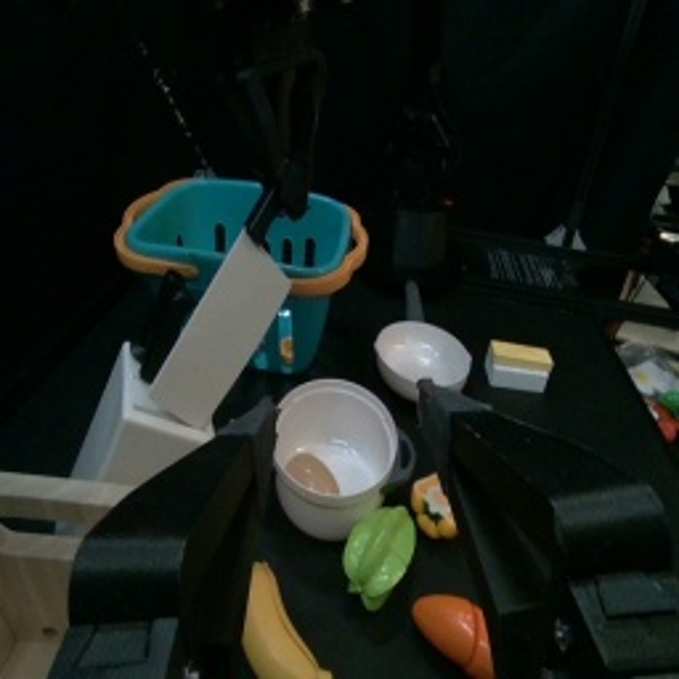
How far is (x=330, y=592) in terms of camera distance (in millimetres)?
349

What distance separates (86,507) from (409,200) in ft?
2.076

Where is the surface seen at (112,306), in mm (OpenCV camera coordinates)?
(-341, -41, 618)

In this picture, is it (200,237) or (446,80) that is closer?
(200,237)

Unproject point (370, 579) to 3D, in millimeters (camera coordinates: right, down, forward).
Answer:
(22, 139, 323)

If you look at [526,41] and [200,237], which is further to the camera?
[526,41]

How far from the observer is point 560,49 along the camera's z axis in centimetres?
82.4

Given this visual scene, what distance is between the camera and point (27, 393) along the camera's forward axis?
47.9cm

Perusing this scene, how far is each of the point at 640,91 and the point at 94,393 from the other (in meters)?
1.049

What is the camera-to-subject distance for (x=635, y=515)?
0.237 feet

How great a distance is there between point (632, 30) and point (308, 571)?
912 mm

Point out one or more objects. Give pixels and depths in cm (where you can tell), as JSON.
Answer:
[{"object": "white cup", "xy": [332, 452], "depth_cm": 44.9}, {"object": "white bowl", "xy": [417, 354], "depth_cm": 57.9}, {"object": "blade", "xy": [229, 332]}]

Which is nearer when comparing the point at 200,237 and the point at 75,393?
the point at 75,393

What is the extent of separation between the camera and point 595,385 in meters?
0.581

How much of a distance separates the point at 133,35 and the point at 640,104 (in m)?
0.956

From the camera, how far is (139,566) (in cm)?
7.0

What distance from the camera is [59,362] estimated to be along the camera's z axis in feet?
1.724

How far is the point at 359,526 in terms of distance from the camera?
348 millimetres
